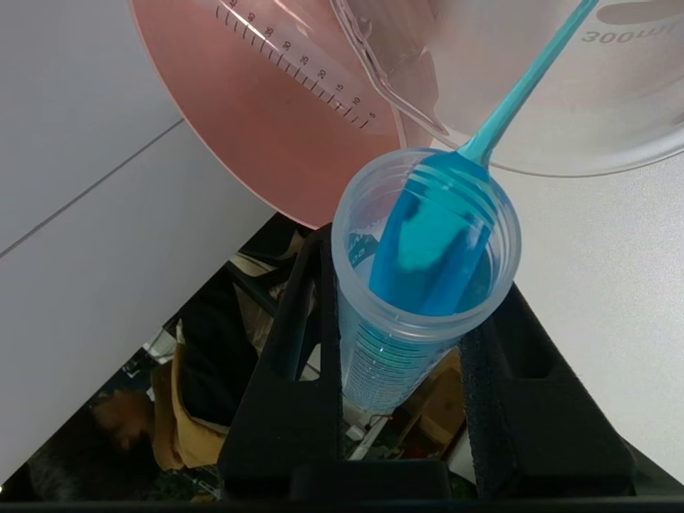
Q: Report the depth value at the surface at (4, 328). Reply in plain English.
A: Its depth is about 39.1cm.
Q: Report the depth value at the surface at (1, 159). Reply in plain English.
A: Its depth is about 28.2cm.
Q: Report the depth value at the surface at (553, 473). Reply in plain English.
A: Its depth is about 6.4cm.
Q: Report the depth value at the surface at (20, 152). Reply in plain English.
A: Its depth is about 28.9cm.
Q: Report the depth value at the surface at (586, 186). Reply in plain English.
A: Its depth is about 21.8cm.
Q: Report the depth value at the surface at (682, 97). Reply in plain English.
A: Its depth is about 7.7cm.
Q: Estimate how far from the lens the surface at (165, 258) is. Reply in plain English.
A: Estimated at 56.5cm.
